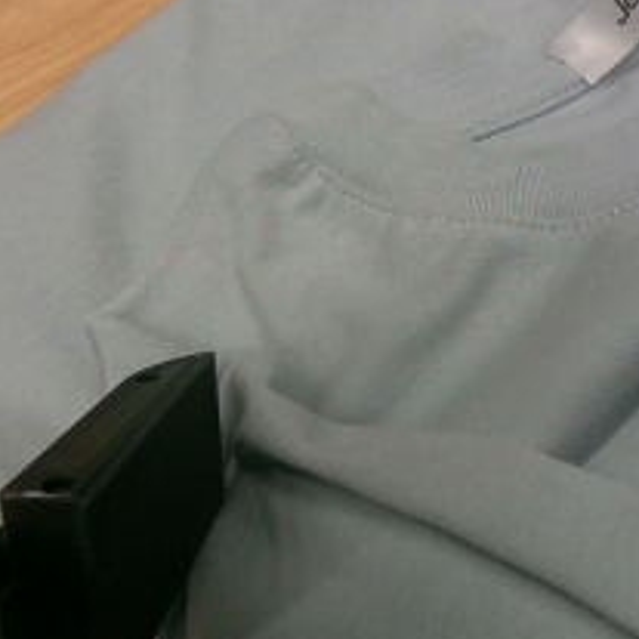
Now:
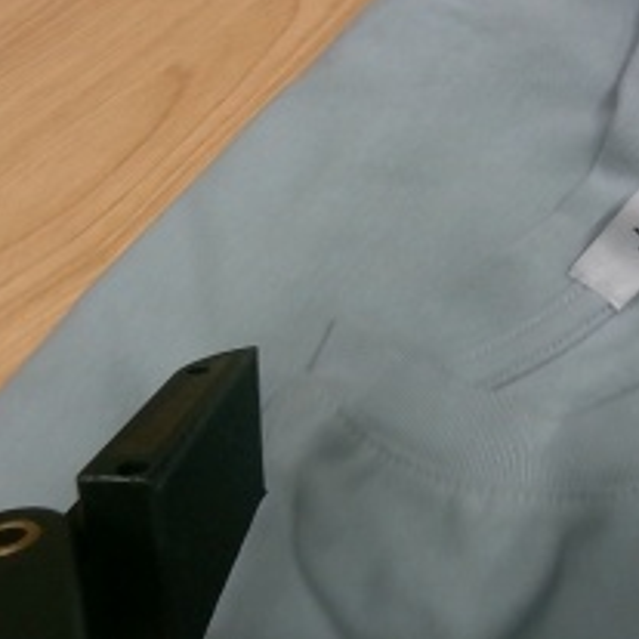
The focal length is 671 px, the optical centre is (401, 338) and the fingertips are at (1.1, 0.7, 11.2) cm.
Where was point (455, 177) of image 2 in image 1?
out of view
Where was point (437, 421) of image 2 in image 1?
[387, 161]
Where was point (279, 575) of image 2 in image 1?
[221, 287]
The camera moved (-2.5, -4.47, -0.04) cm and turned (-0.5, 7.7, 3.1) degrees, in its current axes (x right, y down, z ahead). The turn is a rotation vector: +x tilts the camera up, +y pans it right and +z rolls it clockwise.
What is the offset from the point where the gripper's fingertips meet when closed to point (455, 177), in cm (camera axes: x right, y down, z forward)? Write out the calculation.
In image 1: out of view, so can't triangulate
Depth ≈ 15.6 cm
Right of the camera = (x - centre x) * depth / focal length = (455 - 401) * 15.6 / 671 = 1.3 cm
Down from the camera = (y - centre y) * depth / focal length = (177 - 338) * 15.6 / 671 = -3.7 cm
Offset = (right, down, depth) - fingertips = (1.3, -3.7, 15.6) - (1.1, 0.7, 11.2) = (0.2, -4.4, 4.4) cm
Between the fingers? no
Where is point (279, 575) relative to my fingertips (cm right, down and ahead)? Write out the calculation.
In image 1: (221, 287)
Lens distortion: small
Corrected for the turn = (221, 287) rotated by (0.5, -7.7, -3.1) degrees = (117, 291)
Disparity in y = 291 - 575 = -284 px
Pixels from centre = 291 - 338 = -47 px
Depth = (focal length * move down - pixels from centre * move ahead) / disparity = (671 * (-4.47) - (-47) * (-0.04)) / (-284) = (-2999.37 - 1.88) / (-284) = -3001.25 / (-284) = 10.6 cm
Right of the camera = (x - centre x) * depth / focal length = (279 - 401) * 10.6 / 671 = -1.9 cm
Down from the camera = (y - centre y) * depth / focal length = (575 - 338) * 10.6 / 671 = 3.7 cm
Offset = (right, down, depth) - fingertips = (-1.9, 3.7, 10.6) - (1.1, 0.7, 11.2) = (-3.0, 3.0, -0.6) cm
Between the fingers? no
